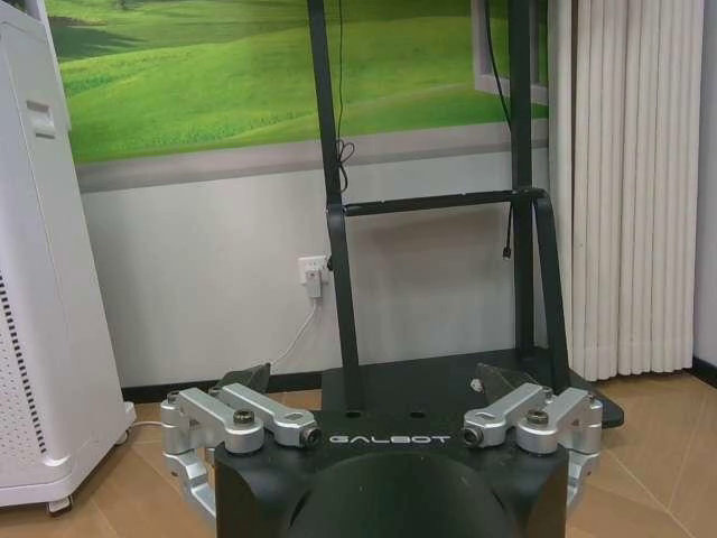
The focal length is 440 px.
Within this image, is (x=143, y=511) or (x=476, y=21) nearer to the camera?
(x=143, y=511)

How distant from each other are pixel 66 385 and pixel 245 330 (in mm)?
541

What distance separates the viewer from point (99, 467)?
1108mm

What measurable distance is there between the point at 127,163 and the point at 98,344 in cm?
54.5

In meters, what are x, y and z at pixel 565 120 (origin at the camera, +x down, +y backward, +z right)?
(-0.399, -1.145, 0.558)

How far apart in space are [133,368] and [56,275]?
574 millimetres

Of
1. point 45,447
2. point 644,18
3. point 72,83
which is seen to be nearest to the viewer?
point 45,447

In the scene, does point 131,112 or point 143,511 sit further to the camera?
point 131,112

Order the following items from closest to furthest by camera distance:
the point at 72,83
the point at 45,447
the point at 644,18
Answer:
the point at 45,447 → the point at 644,18 → the point at 72,83

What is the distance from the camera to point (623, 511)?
830 mm

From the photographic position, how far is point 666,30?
3.587 feet

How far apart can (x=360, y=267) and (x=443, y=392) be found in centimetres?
44.6

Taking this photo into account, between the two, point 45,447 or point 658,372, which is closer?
point 45,447

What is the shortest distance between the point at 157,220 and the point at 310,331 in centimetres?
58.0

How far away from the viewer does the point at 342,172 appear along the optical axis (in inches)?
49.61

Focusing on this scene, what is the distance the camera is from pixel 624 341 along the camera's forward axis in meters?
1.256

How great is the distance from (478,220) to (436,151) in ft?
0.800

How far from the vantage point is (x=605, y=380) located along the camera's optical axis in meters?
1.307

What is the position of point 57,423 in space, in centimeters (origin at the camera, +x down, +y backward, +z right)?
(31.5, -90.5, -61.5)

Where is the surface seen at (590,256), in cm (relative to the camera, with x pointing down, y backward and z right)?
(-4.4, -120.3, 65.7)

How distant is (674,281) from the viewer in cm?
121.7

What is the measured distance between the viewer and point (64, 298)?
964 mm

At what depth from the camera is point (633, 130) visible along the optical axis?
1142 mm
